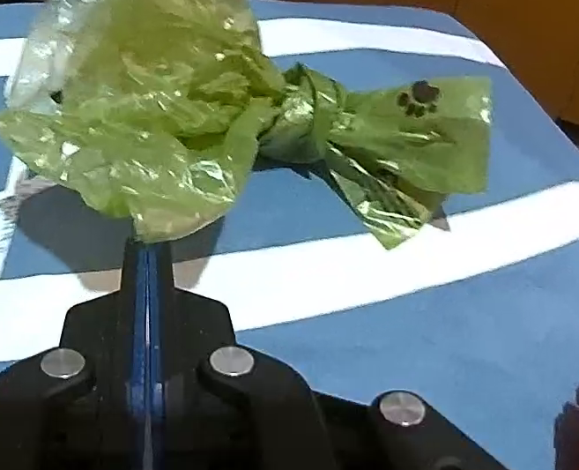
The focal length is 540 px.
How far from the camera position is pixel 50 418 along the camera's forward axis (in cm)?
7.1

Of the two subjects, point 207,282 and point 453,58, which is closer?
point 207,282

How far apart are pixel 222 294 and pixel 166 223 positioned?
0.054m

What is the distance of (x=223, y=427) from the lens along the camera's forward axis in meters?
0.081

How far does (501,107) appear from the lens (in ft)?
0.959

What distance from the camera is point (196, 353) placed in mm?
95

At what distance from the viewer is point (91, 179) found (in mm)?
131

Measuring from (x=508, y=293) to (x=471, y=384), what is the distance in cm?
4.8

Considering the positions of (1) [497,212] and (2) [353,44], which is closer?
(1) [497,212]

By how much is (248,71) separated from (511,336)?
14.1 centimetres

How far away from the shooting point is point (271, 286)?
18.5 cm

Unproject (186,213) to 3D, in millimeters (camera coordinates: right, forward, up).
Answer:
(-25, 132, 5)

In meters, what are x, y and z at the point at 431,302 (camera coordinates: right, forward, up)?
(0.054, 0.200, -0.026)

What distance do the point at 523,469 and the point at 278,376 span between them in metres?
0.133

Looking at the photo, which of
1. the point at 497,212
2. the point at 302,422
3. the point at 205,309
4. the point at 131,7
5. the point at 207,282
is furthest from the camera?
the point at 497,212

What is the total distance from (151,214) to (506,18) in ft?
3.528

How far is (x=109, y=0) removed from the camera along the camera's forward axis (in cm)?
13.6

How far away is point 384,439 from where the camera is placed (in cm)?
7.5

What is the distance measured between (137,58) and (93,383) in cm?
9.7

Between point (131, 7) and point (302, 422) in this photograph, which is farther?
point (131, 7)

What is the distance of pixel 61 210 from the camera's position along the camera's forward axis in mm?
177

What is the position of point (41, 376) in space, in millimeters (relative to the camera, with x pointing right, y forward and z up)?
(-37, 77, -23)

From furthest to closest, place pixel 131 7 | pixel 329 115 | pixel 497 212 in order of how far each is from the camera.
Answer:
pixel 497 212
pixel 329 115
pixel 131 7
